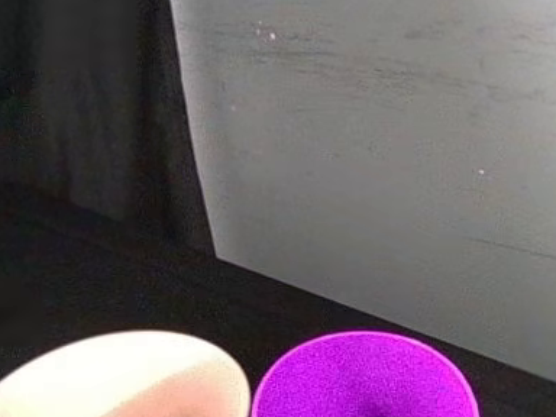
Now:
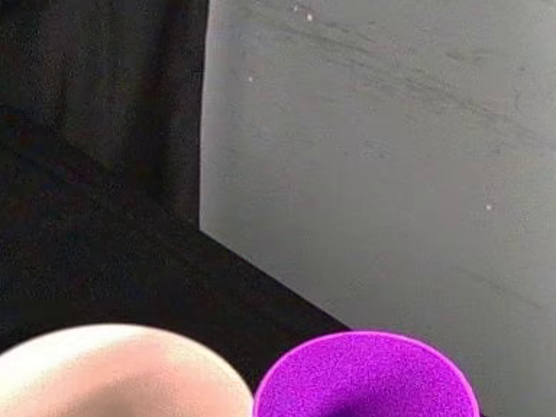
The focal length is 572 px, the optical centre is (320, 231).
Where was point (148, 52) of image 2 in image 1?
[132, 106]
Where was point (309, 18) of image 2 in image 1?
[272, 37]
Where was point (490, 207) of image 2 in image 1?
[482, 171]
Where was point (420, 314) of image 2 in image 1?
[444, 294]
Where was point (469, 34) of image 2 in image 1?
[421, 11]
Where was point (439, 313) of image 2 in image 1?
[461, 288]
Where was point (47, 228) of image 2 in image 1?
[59, 279]
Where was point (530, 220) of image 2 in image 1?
[524, 174]
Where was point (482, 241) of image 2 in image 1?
[484, 206]
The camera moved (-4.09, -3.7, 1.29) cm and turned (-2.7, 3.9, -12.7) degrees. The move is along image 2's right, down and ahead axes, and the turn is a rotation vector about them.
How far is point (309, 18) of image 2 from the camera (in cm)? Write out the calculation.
Same point in image 1: (272, 37)
Lens distortion: small
Without the rotation = (272, 37) rotated by (2.7, -3.9, 12.7) degrees = (280, -5)
Parallax in x = 280 - 309 = -29 px
Pixels from centre = 280 - 320 = -40 px
Depth = (focal length * move right - pixels from centre * move ahead) / parallax = (572 * (-4.09) - (-40) * 1.29) / (-29) = (-2339.48 - (-51.6)) / (-29) = -2287.88 / (-29) = 78.9 cm
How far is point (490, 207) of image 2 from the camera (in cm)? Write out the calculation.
Same point in image 1: (482, 171)
Lens distortion: small
Without the rotation = (482, 171) rotated by (2.7, -3.9, 12.7) degrees = (454, 178)
Parallax in x = 454 - 490 = -36 px
Pixels from centre = 454 - 320 = 134 px
Depth = (focal length * move right - pixels from centre * move ahead) / parallax = (572 * (-4.09) - 134 * 1.29) / (-36) = (-2339.48 - 172.86) / (-36) = -2512.34 / (-36) = 69.8 cm
